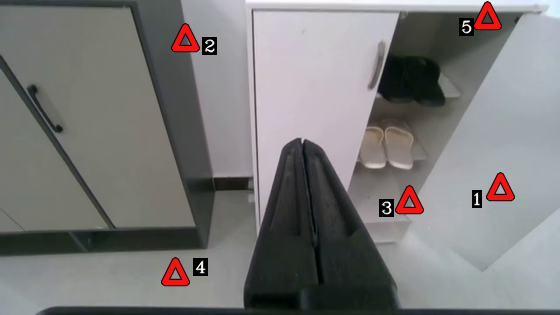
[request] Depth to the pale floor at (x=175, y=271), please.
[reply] 82.7 cm
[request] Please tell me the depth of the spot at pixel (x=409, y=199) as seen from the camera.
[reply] 79.7 cm
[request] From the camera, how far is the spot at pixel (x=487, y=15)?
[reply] 51.9 cm
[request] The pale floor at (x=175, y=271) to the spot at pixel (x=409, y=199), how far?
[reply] 68.9 cm
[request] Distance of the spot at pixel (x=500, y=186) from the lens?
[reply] 58.2 cm
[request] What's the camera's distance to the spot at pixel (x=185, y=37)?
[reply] 65.0 cm
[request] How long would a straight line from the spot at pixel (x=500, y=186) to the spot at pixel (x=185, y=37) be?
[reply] 74.1 cm
